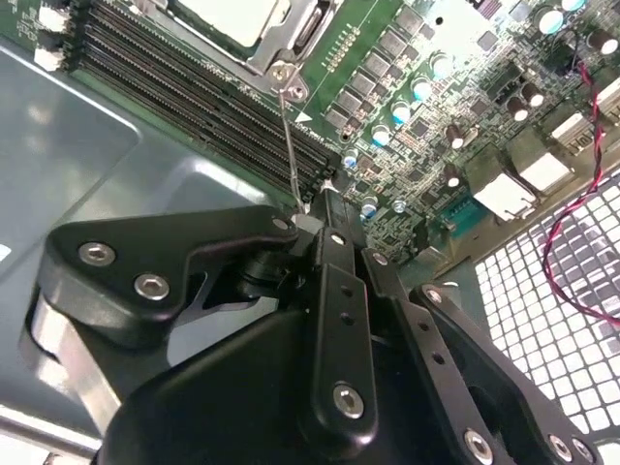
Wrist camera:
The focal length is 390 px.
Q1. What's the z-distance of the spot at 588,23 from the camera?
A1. From the lens, the spot at 588,23 is about 15.2 cm away.

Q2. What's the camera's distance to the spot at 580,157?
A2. Relative to the camera, the spot at 580,157 sits at a depth of 16.8 cm.

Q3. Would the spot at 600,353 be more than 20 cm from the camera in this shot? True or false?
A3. False.

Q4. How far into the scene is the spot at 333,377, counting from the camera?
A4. The spot at 333,377 sits 6.7 cm from the camera.

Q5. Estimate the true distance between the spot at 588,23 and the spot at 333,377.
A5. A straight line from the spot at 588,23 to the spot at 333,377 would be 17.5 cm long.

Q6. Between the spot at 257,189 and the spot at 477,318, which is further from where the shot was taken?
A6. Of the pair the spot at 477,318 and the spot at 257,189, the one farther out is the spot at 257,189.

